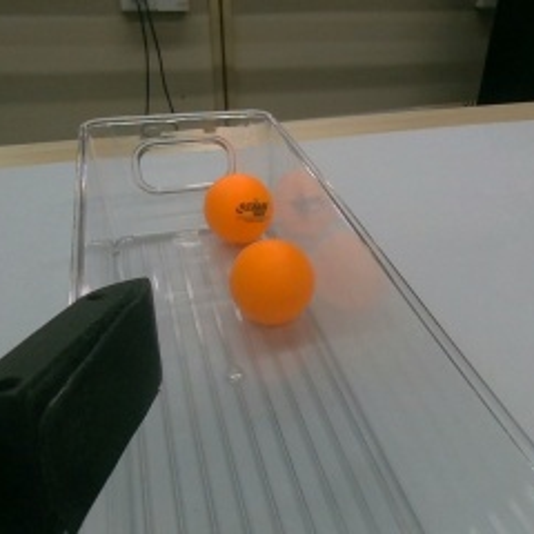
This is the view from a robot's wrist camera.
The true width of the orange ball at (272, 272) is 4 cm.
